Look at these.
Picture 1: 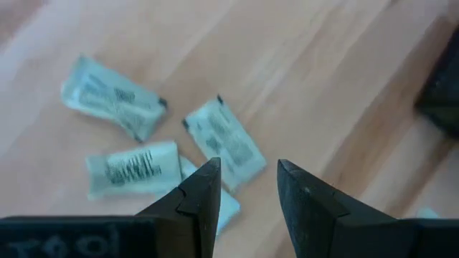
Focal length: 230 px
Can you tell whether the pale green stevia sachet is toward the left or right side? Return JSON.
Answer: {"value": "left"}
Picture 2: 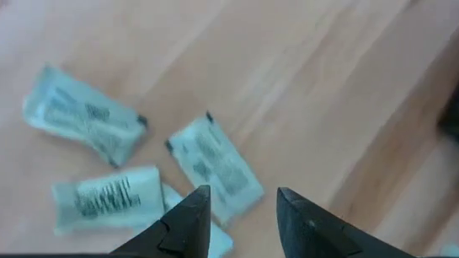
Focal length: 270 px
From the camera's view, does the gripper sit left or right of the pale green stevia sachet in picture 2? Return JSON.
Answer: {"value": "right"}
